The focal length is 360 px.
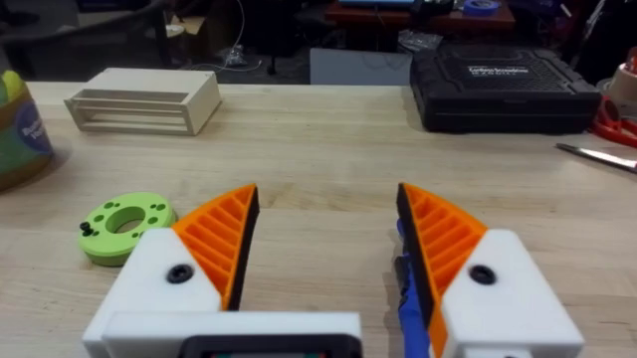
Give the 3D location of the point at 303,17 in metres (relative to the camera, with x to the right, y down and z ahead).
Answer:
(-0.134, -1.082, 2.517)

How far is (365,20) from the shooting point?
1345mm

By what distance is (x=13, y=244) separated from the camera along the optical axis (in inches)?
14.74

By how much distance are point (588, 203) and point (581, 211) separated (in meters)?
0.019

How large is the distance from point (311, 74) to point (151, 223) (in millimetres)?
1327

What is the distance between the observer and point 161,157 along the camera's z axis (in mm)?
487

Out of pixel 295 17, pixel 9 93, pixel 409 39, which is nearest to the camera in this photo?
pixel 9 93

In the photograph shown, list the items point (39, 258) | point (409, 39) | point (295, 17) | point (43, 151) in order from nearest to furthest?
point (39, 258), point (43, 151), point (409, 39), point (295, 17)

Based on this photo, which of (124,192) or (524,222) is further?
(124,192)

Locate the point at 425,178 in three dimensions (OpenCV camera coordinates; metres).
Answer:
(0.126, 0.006, 0.444)

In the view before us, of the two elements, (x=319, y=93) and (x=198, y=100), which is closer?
(x=198, y=100)

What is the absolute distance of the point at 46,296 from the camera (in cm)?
32.6

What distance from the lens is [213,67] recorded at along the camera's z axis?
118.52 inches

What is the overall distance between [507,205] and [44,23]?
1.322m

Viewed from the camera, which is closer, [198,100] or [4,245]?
[4,245]

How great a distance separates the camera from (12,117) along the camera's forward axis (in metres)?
0.415

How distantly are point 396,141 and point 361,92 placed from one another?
0.152 m

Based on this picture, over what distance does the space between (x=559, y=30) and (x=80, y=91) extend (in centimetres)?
336.0

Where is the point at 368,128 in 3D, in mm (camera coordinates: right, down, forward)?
(68, -66, 533)

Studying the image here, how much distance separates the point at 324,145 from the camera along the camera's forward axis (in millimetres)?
503

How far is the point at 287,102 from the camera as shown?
1.970 feet

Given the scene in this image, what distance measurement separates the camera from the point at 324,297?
1.050 feet

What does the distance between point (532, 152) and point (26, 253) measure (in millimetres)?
597
